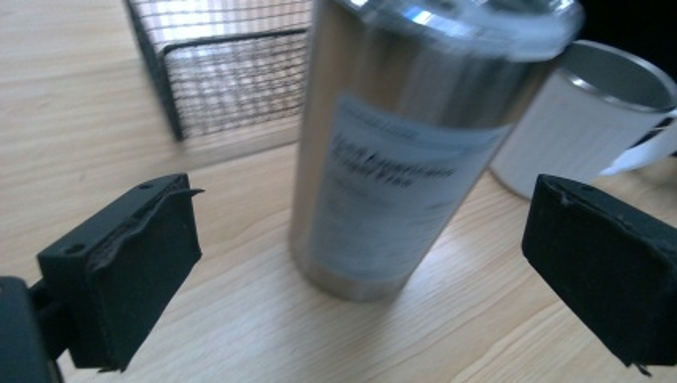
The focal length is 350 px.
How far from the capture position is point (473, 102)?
100 mm

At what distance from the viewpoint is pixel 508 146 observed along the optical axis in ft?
0.920

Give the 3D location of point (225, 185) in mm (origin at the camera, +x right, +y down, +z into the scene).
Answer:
(-81, -4, 250)

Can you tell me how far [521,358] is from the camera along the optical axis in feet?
0.667

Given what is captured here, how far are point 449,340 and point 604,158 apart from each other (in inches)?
6.77

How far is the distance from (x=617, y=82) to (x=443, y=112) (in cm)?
24.9

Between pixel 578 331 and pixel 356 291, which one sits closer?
pixel 356 291

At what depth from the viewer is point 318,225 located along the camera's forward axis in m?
0.169

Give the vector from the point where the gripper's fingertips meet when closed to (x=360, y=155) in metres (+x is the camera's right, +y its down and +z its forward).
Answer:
(-0.002, -0.015, 0.013)

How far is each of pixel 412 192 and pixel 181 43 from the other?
0.554ft

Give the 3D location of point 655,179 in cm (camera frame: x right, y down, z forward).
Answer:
(30.8, -1.2, 33.5)

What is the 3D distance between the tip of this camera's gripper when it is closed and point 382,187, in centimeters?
2.1

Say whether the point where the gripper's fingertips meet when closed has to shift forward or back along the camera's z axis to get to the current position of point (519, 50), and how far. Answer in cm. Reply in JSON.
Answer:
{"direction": "back", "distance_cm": 2.2}

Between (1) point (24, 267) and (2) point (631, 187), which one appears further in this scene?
(2) point (631, 187)

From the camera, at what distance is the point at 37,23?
343 mm

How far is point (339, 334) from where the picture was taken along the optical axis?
0.197 meters

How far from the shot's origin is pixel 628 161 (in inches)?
11.28

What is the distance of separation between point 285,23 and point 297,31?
0.628ft

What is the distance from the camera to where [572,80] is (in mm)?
222

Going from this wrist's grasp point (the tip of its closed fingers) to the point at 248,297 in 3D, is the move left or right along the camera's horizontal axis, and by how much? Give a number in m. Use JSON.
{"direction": "left", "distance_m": 0.063}

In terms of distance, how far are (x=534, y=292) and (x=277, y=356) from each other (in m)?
0.173

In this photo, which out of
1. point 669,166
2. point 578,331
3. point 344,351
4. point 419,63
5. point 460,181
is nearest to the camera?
point 419,63

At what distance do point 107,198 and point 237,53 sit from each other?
7.86 inches

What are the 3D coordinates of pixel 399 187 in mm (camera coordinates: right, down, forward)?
(23, -2, 129)

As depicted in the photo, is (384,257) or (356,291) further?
(356,291)

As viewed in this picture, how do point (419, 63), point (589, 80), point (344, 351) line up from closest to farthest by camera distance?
point (419, 63)
point (344, 351)
point (589, 80)

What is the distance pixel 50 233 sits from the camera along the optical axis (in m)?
0.209
